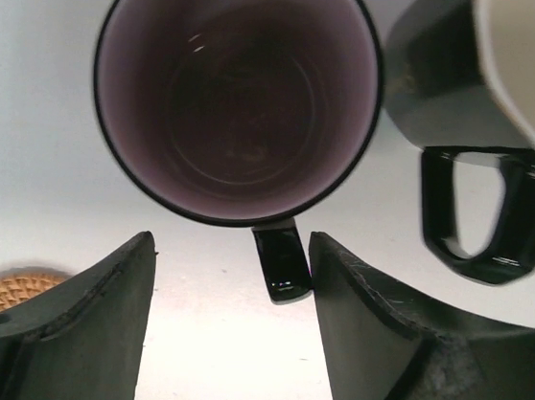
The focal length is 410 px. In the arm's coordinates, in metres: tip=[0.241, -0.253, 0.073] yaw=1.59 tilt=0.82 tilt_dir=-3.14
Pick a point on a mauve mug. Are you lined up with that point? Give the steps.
Mauve mug: pixel (238, 77)
Where the gripper would land, going straight down: (231, 220)
Gap right in the image ~ 0.003 m
Gap up in the image ~ 0.070 m
Image right, in the arm's axes = (cos(yaw), sin(yaw)) = (cos(1.59), sin(1.59)) = (-0.019, 1.000)
Image up, in the arm's axes = (-sin(yaw), cos(yaw)) = (-1.000, -0.019)
Move = gap right * image right + gap up * image up = 0.003 * (-0.019, 1.000) + 0.070 * (-1.000, -0.019) = (-0.070, 0.002) m
Target = tip + move = (0.241, -0.253) + (-0.070, 0.002) = (0.171, -0.251) m
Length of the move = sqrt((-0.070)**2 + 0.002**2) = 0.070 m
Lined up (within 0.02 m)? 0.070 >= 0.02, so no
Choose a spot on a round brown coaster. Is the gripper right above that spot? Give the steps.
Round brown coaster: pixel (17, 287)
Where the gripper would land, going straight down: (231, 220)
Gap right in the image ~ -0.112 m
Gap up in the image ~ -0.034 m
Image right, in the arm's axes = (cos(yaw), sin(yaw)) = (cos(1.59), sin(1.59)) = (-0.019, 1.000)
Image up, in the arm's axes = (-sin(yaw), cos(yaw)) = (-1.000, -0.019)
Move = gap right * image right + gap up * image up = -0.112 * (-0.019, 1.000) + (-0.034) * (-1.000, -0.019) = (0.036, -0.111) m
Target = tip + move = (0.241, -0.253) + (0.036, -0.111) = (0.277, -0.364) m
Length of the move = sqrt(0.036**2 + (-0.111)**2) = 0.117 m
Lined up (within 0.02 m)? 0.117 >= 0.02, so no
